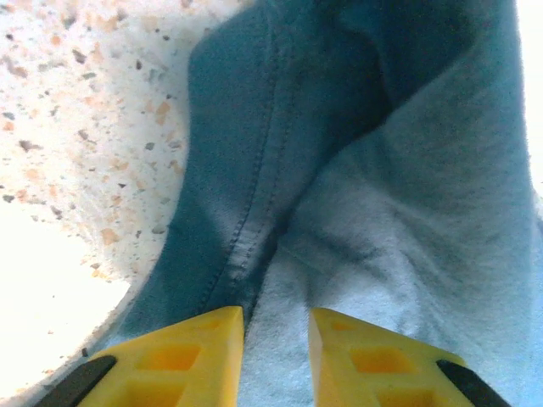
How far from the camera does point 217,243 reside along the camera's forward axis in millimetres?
95

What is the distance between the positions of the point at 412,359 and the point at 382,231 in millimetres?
43

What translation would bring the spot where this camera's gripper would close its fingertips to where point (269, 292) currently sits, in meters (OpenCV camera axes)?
(-0.002, -0.006, 0.010)

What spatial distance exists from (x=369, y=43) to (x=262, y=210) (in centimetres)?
5.3

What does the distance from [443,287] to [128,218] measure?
0.309 feet

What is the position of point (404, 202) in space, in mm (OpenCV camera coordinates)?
(37, 0, 93)

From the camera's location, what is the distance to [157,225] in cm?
9.1

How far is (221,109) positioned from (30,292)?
7.2 cm

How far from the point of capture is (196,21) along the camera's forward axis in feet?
0.251

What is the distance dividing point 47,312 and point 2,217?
0.098 feet

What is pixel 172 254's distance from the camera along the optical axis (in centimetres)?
9.4

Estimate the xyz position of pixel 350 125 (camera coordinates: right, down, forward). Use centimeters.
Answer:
(2.2, -2.2, 9.3)

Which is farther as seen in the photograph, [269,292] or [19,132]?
[269,292]

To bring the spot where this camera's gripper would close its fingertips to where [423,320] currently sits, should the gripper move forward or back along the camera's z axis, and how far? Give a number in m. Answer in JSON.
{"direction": "forward", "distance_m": 0.019}

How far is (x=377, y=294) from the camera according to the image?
10.8cm

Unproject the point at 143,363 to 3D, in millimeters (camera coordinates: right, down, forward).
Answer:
(-24, 31, 62)

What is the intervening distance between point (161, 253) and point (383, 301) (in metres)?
0.072

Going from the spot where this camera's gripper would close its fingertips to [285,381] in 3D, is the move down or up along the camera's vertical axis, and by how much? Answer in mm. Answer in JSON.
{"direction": "down", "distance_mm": 28}

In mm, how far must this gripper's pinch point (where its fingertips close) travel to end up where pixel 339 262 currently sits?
27

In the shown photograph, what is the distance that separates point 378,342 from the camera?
0.070 m

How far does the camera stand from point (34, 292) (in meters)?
0.089

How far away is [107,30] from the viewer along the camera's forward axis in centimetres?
7.3

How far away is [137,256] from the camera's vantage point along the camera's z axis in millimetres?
93

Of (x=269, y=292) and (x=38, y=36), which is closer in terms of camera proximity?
(x=38, y=36)
